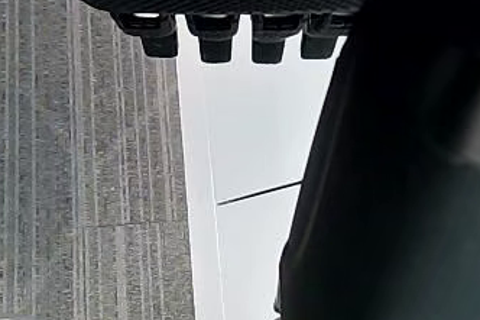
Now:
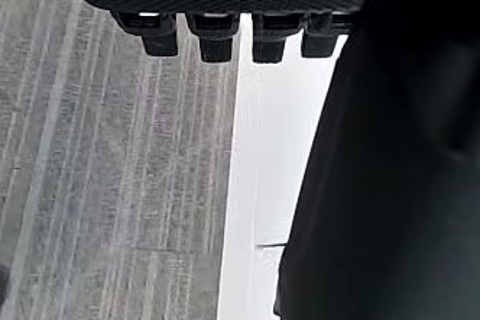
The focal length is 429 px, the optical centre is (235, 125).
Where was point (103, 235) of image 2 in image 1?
[62, 219]
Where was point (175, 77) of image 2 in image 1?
[109, 48]
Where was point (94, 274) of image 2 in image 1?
[61, 259]
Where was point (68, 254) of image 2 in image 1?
[29, 244]
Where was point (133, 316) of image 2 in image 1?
[108, 291]
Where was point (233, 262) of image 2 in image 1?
[198, 222]
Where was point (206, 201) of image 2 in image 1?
[162, 168]
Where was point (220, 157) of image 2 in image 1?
[170, 121]
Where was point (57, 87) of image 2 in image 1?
out of view
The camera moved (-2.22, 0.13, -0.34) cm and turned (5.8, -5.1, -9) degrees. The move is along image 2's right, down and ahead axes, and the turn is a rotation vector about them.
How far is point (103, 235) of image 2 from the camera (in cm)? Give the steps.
Match in image 1: (62, 219)
Lens distortion: small
Without the rotation = (62, 219) rotated by (-5.8, 5.1, 9) degrees = (86, 236)
Shift in x = 86 − 103 = -17 px
Pixels from centre = 86 − 235 = -149 px
Depth = (focal length × move right − pixels from centre × move ahead) / shift = (429 × (-2.22) − (-149) × (-0.34)) / (-17) = (-952.38 − 50.66) / (-17) = -1003.04 / (-17) = 59.0 cm
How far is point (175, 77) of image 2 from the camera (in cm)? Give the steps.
Match in image 1: (109, 48)
Lens distortion: small
Without the rotation = (109, 48) rotated by (-5.8, 5.1, 9) degrees = (161, 78)
Shift in x = 161 − 175 = -14 px
Pixels from centre = 161 − 235 = -74 px
Depth = (focal length × move right − pixels from centre × move ahead) / shift = (429 × (-2.22) − (-74) × (-0.34)) / (-14) = (-952.38 − 25.16) / (-14) = -977.54 / (-14) = 69.8 cm
